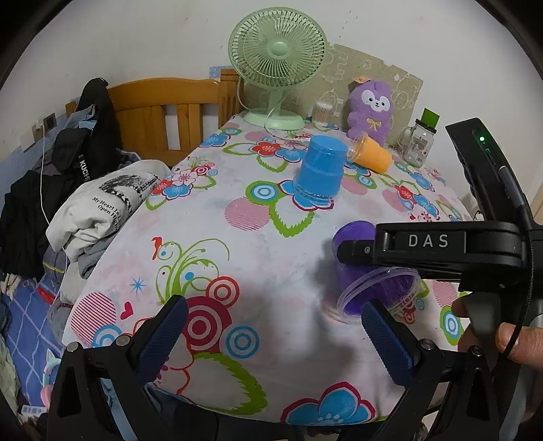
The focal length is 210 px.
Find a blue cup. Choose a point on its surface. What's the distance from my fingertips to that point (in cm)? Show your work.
Where the fingertips would meet: pixel (273, 291), depth: about 13.1 cm
Blue cup: pixel (319, 170), depth: about 26.4 cm
Ahead = object depth - fingertip depth = 26.4 - 13.1 = 13.3 cm
Right of the fingertips: about 6.1 cm
Down from the fingertips: about -12.3 cm
Straight-line distance = sqrt(ahead^2 + right^2 + down^2) = sqrt(13.3^2 + 6.1^2 + (-12.3)^2) = 19.1 cm
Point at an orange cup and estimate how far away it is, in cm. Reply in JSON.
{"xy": [372, 154], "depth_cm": 36.1}
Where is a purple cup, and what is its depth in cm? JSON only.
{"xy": [377, 292], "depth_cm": 15.8}
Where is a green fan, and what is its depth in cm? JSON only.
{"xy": [277, 58], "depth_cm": 31.9}
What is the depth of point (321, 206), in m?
0.286
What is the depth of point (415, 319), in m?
0.180
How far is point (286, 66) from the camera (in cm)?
33.8
